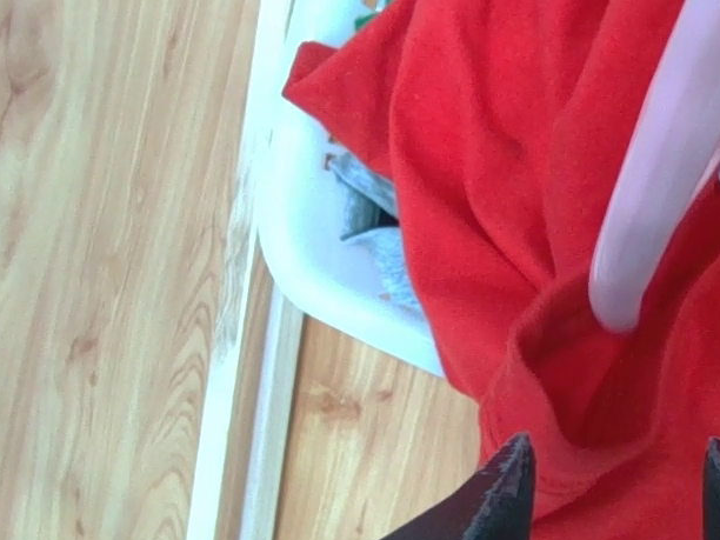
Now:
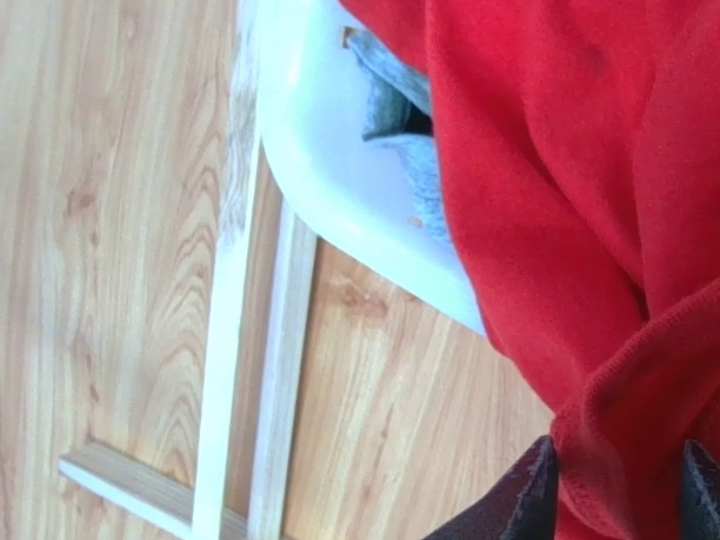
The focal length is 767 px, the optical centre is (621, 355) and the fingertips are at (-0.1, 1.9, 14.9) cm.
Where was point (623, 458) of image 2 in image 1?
[548, 406]
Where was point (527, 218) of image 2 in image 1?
[472, 269]
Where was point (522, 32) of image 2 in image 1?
[461, 133]
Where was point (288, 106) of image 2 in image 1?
[284, 209]
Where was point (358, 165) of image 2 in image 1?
[338, 258]
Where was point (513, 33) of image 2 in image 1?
[454, 136]
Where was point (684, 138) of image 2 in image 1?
[569, 170]
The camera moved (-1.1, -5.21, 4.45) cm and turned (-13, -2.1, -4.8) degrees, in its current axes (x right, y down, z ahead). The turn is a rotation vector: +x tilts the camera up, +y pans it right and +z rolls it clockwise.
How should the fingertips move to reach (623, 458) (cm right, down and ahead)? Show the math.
Match in image 1: (548, 406)
Lens distortion: small
Without the rotation = (548, 406) rotated by (13, 2.1, 4.8) degrees = (579, 226)
Shift in y = 226 - 458 = -232 px
Pixels from centre = 226 - 355 = -129 px
Depth = (focal length * move down - pixels from centre * move ahead) / shift = (767 * (-5.21) - (-129) * 4.45) / (-232) = (-3996.07 - (-574.05)) / (-232) = -3422.02 / (-232) = 14.8 cm
Right of the camera = (x - centre x) * depth / focal length = (623 - 621) * 14.8 / 767 = 0.0 cm
Down from the camera = (y - centre y) * depth / focal length = (458 - 355) * 14.8 / 767 = 2.0 cm
From the fingertips = (right, down, depth) - fingertips = (0.0, 2.0, 14.8) - (-0.1, 1.9, 14.9) = (0.1, 0.1, -0.1) cm
Between the fingers? yes
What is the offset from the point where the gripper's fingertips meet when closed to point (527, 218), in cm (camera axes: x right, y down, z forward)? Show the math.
Match in image 1: (472, 269)
Lens distortion: small
Without the rotation = (472, 269) rotated by (13, 2.1, 4.8) degrees = (509, 74)
Shift in y = 74 - 218 = -144 px
Pixels from centre = 74 - 355 = -281 px
Depth = (focal length * move down - pixels from centre * move ahead) / shift = (767 * (-5.21) - (-281) * 4.45) / (-144) = (-3996.07 - (-1250.45)) / (-144) = -2745.62 / (-144) = 19.1 cm
Right of the camera = (x - centre x) * depth / focal length = (527 - 621) * 19.1 / 767 = -2.3 cm
Down from the camera = (y - centre y) * depth / focal length = (218 - 355) * 19.1 / 767 = -3.4 cm
From the fingertips = (right, down, depth) - fingertips = (-2.3, -3.4, 19.1) - (-0.1, 1.9, 14.9) = (-2.2, -5.3, 4.2) cm
Between the fingers? no
